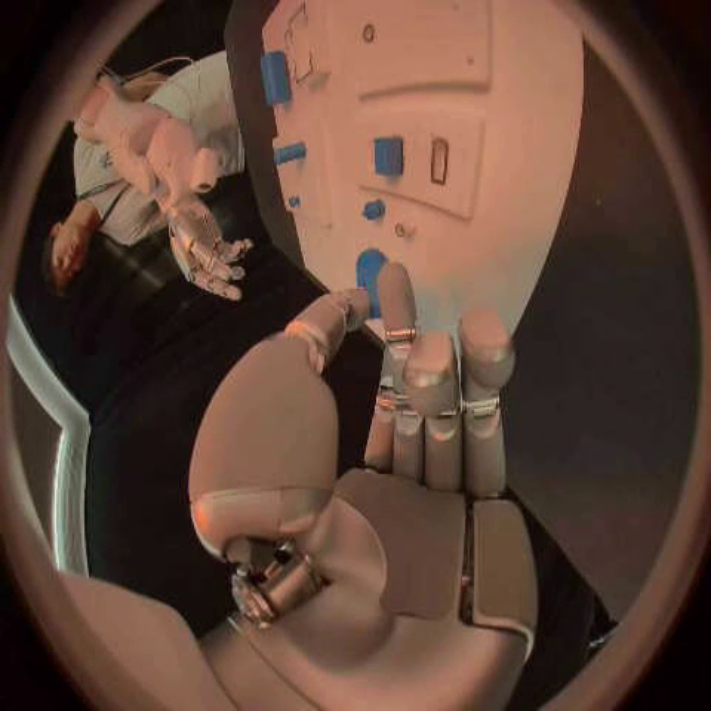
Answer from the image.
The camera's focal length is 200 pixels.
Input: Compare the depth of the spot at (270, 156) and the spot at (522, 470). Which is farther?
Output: the spot at (270, 156)
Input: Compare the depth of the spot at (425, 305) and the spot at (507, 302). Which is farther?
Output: the spot at (425, 305)
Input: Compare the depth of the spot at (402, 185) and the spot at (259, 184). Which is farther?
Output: the spot at (259, 184)
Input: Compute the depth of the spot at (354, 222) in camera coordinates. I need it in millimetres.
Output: 208 millimeters
